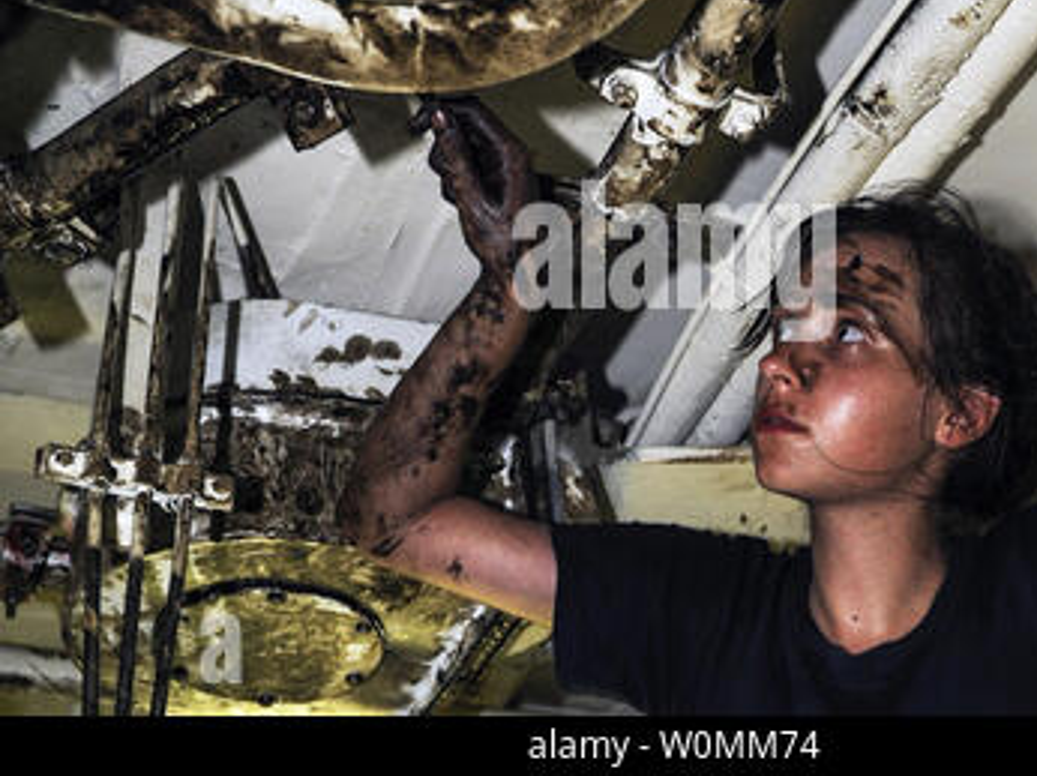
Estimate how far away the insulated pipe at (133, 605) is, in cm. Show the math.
Opposite edges: (140, 496), (124, 715)
Real size ≈ 22.2 cm
Apparent size = sqrt((140 - 124)^2 + (715 - 496)^2) = 220 px
Focal length ≈ 1290 px
Distance = focal length * real size / apparent size = 1290 * 22.2 / 220 = 130.2 cm
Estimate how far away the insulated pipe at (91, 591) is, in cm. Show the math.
Opposite edges: (95, 492), (89, 715)
Real size ≈ 23.6 cm
Apparent size = sqrt((95 - 89)^2 + (715 - 492)^2) = 223 px
Distance = focal length * real size / apparent size = 1290 * 23.6 / 223 = 136.5 cm
